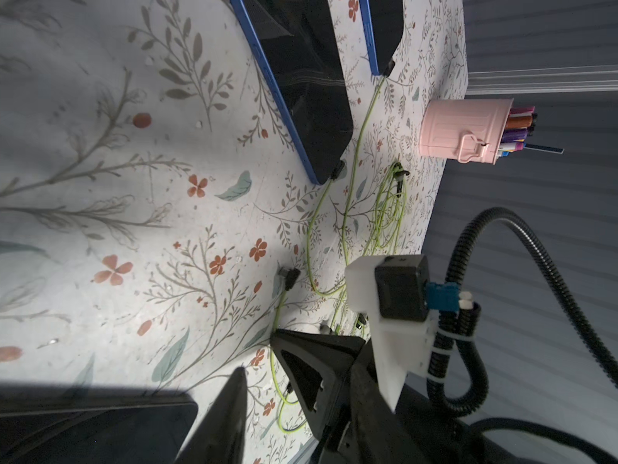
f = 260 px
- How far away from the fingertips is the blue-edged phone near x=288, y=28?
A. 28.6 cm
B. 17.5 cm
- B
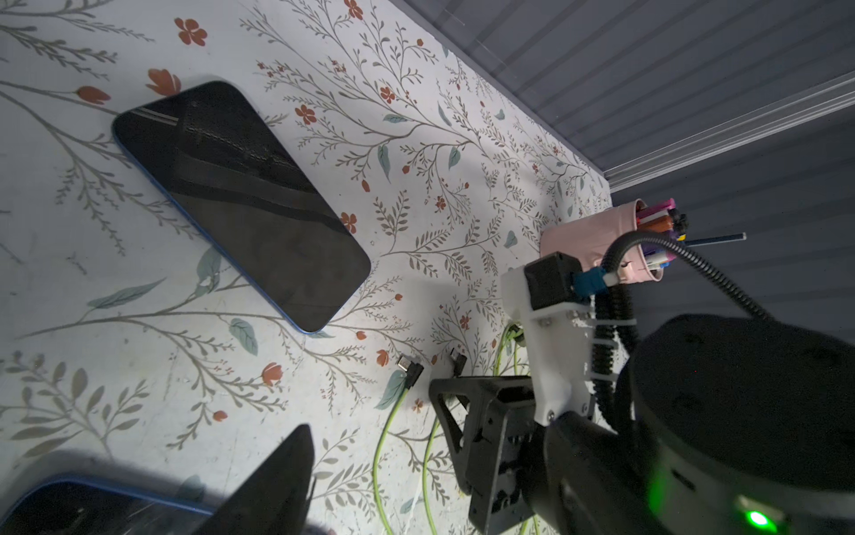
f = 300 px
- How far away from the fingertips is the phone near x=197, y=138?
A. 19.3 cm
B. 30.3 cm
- A
